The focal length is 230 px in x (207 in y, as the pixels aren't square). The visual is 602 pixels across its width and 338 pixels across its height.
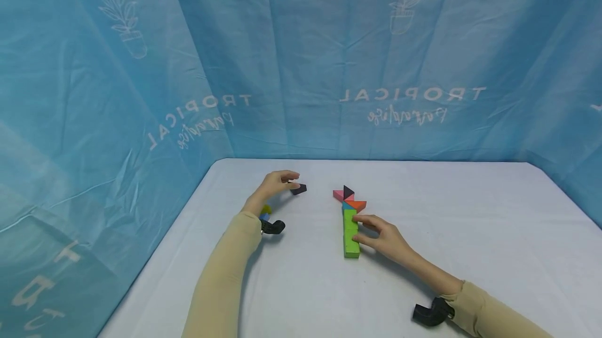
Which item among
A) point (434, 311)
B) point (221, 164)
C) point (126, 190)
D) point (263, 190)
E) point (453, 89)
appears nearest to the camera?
point (434, 311)

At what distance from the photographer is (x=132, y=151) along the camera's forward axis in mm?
442

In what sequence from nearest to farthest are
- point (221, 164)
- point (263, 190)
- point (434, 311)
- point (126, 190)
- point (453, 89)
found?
point (434, 311) < point (126, 190) < point (263, 190) < point (453, 89) < point (221, 164)

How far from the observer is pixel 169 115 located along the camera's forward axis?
1.859 ft

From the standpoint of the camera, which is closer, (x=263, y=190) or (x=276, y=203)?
(x=263, y=190)

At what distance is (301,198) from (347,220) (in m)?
0.154

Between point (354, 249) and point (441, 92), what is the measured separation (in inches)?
19.98

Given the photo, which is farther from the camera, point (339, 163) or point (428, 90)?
point (339, 163)

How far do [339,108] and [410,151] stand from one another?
285 millimetres

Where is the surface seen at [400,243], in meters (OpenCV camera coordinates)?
(0.181, 0.161, 0.439)

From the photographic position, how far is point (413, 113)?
660mm

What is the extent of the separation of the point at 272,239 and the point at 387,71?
1.840 ft

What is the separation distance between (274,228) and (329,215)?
0.157 meters

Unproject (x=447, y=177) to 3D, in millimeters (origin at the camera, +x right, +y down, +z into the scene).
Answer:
(418, 31, 675)

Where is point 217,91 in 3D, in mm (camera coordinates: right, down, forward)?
(-246, -237, 633)

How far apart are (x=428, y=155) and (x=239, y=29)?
26.58 inches

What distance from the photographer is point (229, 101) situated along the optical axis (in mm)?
650

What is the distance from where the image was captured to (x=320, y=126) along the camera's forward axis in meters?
0.710

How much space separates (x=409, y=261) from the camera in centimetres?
41.6

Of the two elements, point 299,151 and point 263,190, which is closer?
point 263,190

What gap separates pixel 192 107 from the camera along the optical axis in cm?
62.4

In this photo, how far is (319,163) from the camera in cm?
77.3

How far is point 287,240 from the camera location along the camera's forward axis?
532 millimetres
